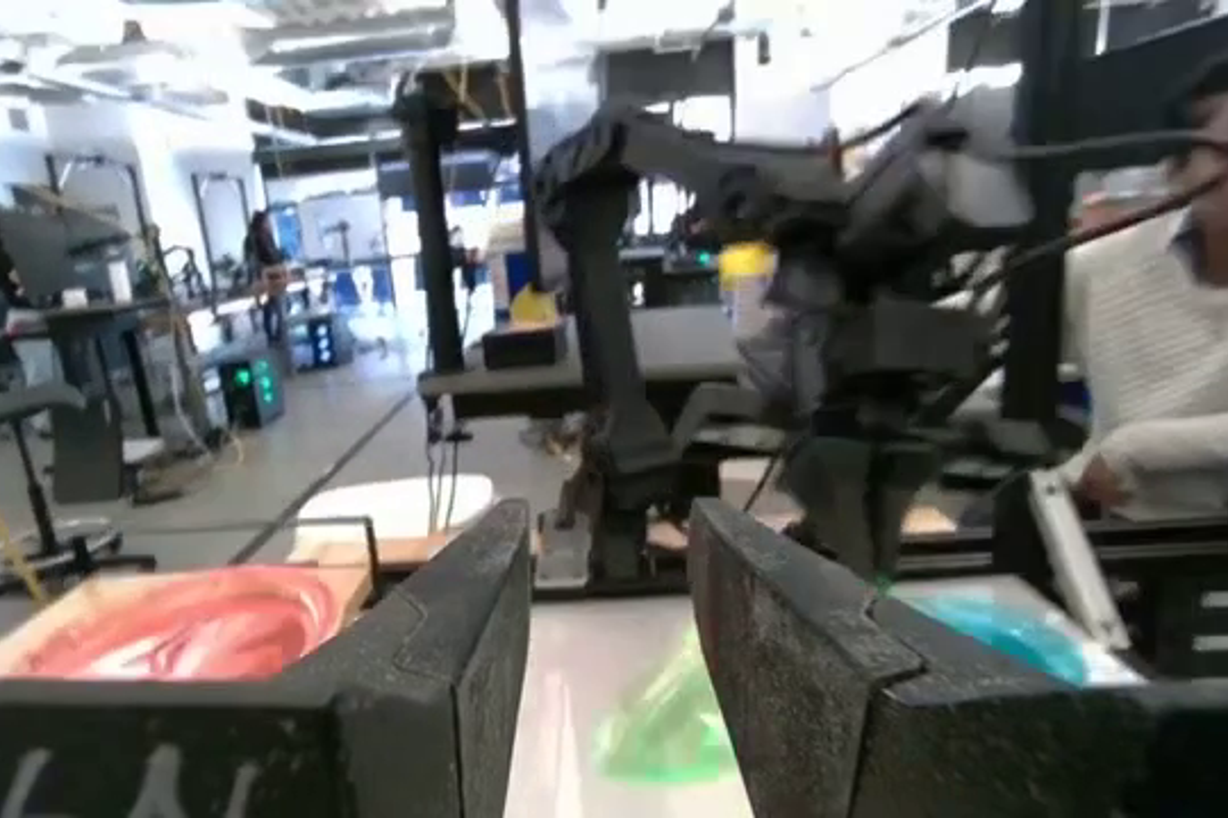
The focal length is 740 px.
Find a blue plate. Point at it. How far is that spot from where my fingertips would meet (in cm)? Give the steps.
Where the fingertips would meet: pixel (611, 544), depth ≈ 11.0 cm
Blue plate: pixel (994, 623), depth ≈ 58.0 cm
Forward = object depth − fingertip depth = 58.0 − 11.0 = 47.0 cm
Right of the fingertips ≈ 34.9 cm
Down from the fingertips ≈ 14.7 cm
Total distance = √(forward² + right² + down²) = √(47.0² + 34.9² + 14.7²) = 60.4 cm
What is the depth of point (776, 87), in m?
5.26
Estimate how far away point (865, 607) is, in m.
0.07
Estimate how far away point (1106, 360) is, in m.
1.17
